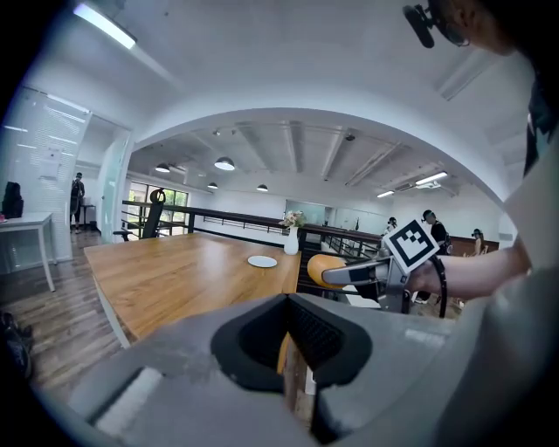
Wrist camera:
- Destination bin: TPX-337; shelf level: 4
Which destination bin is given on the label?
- Bin TPX-337
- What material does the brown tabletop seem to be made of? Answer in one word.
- Wood
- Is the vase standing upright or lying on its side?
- The vase is standing upright.
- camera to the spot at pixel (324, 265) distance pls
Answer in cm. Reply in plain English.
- The range from the camera to the spot at pixel (324, 265) is 24.1 cm.
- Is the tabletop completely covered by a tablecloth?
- No, its surface is bare apart from a few items.
